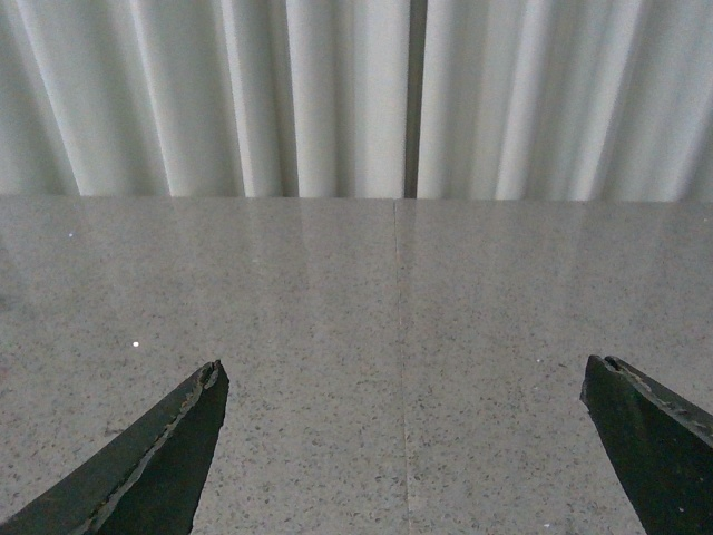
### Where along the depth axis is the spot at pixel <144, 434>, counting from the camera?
Its depth is about 7.3 centimeters.

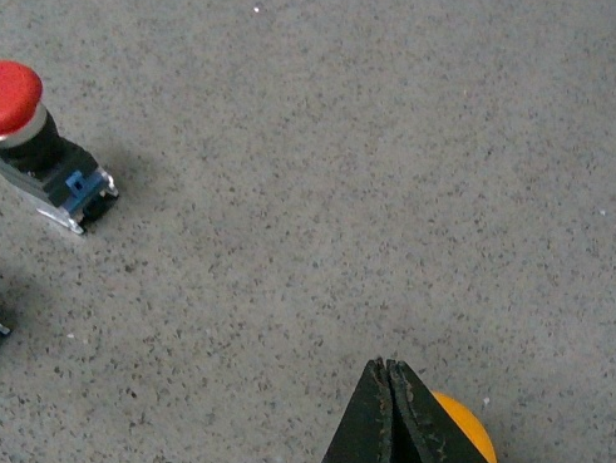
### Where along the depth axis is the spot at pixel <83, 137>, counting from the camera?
Its depth is about 28.9 centimeters.

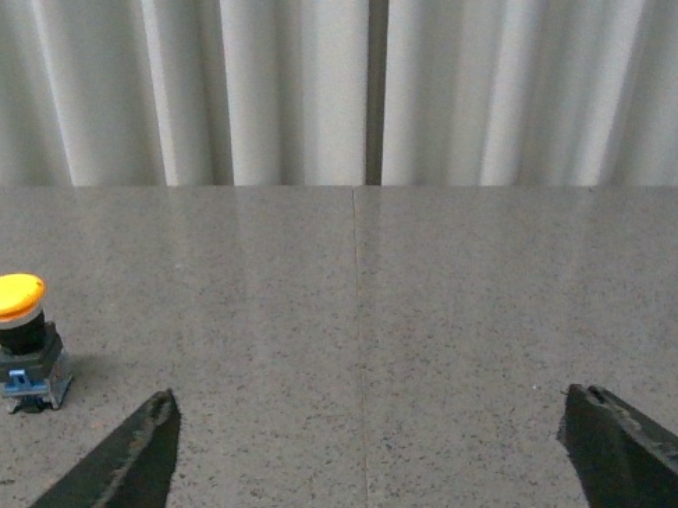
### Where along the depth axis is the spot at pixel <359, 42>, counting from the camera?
Its depth is about 60.4 centimeters.

